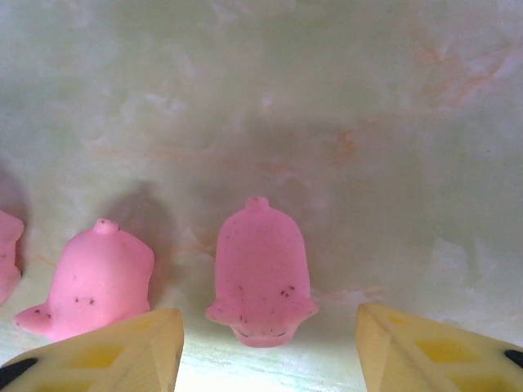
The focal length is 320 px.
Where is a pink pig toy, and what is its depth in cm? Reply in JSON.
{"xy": [262, 283], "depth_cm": 9.5}
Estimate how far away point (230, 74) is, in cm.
12.6
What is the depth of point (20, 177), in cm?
12.8
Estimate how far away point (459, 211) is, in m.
0.118
